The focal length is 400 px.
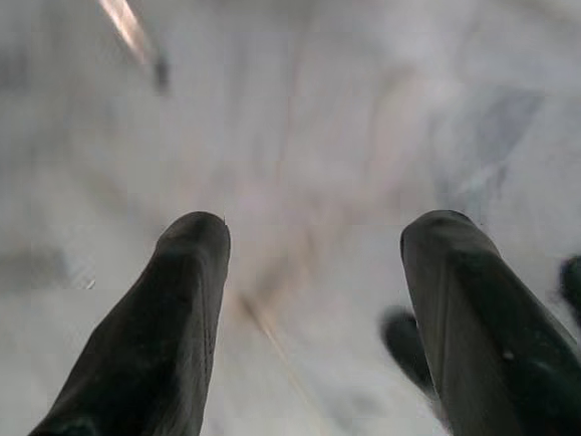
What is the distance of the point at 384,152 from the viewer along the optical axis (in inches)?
25.85

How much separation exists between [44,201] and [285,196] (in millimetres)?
501

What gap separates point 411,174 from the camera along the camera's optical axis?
644 mm

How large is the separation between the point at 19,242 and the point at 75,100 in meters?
0.31

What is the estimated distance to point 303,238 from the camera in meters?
0.66

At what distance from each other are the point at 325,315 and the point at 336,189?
0.20 meters

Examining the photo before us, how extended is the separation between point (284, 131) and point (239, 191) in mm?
128

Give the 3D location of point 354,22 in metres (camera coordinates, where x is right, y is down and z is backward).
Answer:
(0.118, -0.354, -0.732)

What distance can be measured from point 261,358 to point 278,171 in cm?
30.4

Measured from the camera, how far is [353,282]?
640 mm

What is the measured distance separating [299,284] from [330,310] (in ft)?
0.21

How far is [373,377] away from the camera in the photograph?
619 mm

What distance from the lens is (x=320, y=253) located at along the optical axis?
2.146ft

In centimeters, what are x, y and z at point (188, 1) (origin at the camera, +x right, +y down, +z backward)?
(-20.1, -42.6, -79.2)

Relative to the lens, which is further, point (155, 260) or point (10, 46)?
point (10, 46)

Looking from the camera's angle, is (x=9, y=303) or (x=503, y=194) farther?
(x=9, y=303)

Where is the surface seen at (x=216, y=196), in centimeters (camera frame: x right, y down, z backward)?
(-12.7, -3.6, -70.6)

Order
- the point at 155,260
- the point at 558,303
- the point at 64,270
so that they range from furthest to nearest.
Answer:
1. the point at 64,270
2. the point at 558,303
3. the point at 155,260

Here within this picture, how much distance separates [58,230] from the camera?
31.34 inches

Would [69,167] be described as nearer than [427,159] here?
No

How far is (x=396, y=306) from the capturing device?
24.62 inches

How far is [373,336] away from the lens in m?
0.63

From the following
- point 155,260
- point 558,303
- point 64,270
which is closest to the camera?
point 155,260
